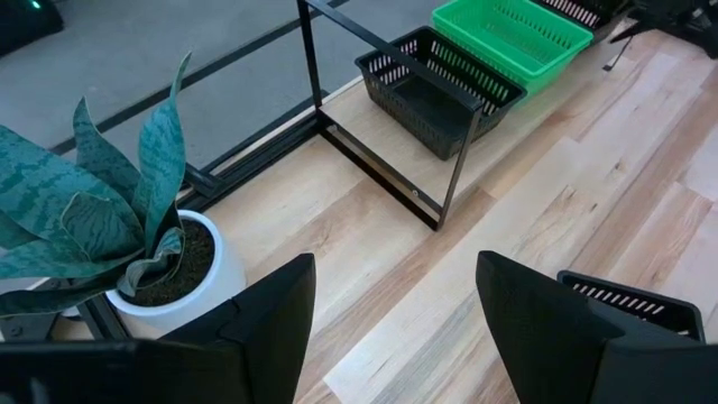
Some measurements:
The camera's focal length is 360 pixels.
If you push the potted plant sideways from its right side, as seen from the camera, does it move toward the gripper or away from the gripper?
Away from the gripper
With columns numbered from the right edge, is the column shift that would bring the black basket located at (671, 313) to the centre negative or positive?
Positive
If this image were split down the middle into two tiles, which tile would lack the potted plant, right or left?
Right
